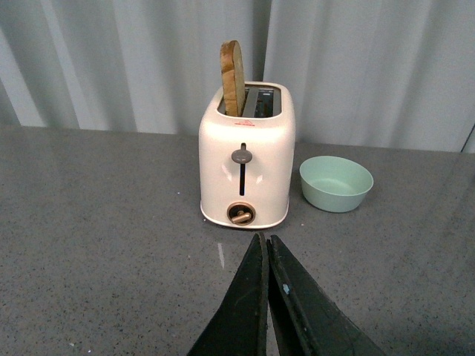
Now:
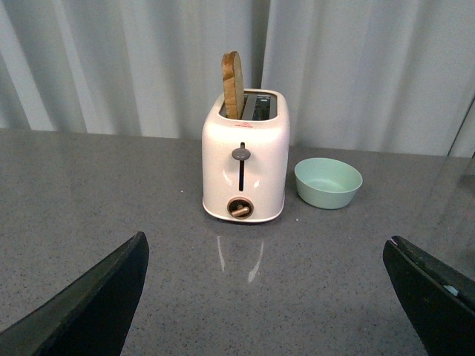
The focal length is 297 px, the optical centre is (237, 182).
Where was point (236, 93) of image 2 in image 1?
[236, 86]
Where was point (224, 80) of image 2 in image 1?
[223, 73]
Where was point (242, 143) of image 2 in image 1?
[243, 144]
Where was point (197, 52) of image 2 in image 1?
[194, 42]
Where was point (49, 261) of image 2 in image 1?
[32, 273]
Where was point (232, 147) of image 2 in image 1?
[232, 149]
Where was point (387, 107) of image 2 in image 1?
[398, 101]
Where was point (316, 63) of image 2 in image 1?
[322, 53]
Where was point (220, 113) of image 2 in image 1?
[218, 109]
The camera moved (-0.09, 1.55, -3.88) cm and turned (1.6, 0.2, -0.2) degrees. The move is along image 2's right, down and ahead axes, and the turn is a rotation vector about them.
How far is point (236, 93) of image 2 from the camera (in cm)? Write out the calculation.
Match in image 1: (236, 86)
Lens distortion: small
With the camera's turn undone = (236, 86) rotated by (-1.6, -0.2, 0.2) degrees = (235, 95)
Parallax in y = 95 - 93 = 2 px, too small to triangulate
Depth by eye ≈ 45.0 cm
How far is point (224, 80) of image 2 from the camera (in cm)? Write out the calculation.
Match in image 1: (223, 73)
Lens distortion: small
With the camera's turn undone = (223, 73) rotated by (-1.6, -0.2, 0.2) degrees = (222, 82)
Parallax in x = 222 - 224 = -2 px, too small to triangulate
Depth by eye ≈ 43.4 cm
